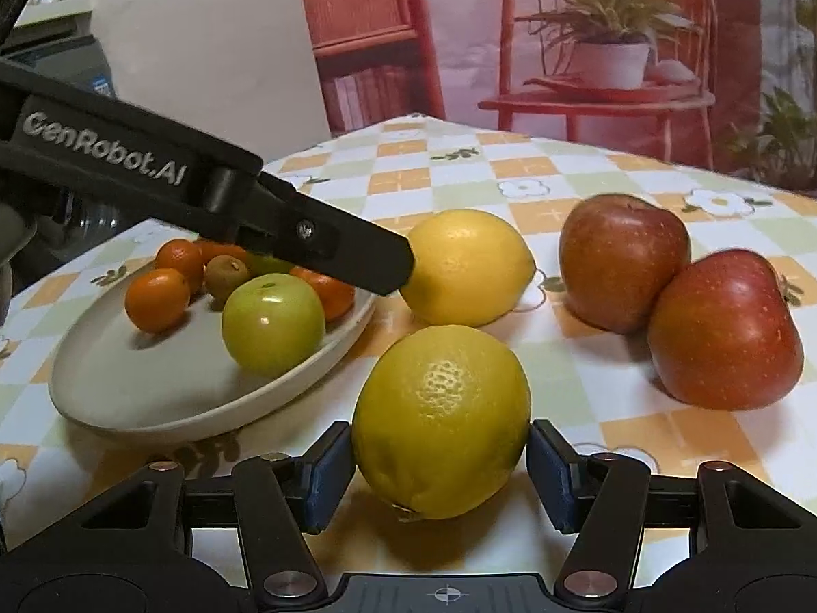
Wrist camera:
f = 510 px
[request] Please work out how wide the lemon at (439, 424) is. Report lengths in centimeters. Tell me briefly.
[reply] roughly 4.4 centimetres
[request] Let me check the distance from the pale plate at (174, 387) to the lemon at (439, 424). Report lengths in centimeters. Tell me briefly.
[reply] Roughly 17.5 centimetres in a straight line.
[request] How far away does the lemon at (439, 424) sit from the point where this was shot in centimeters? Tell me briefly.
[reply] Looks like 11.7 centimetres.
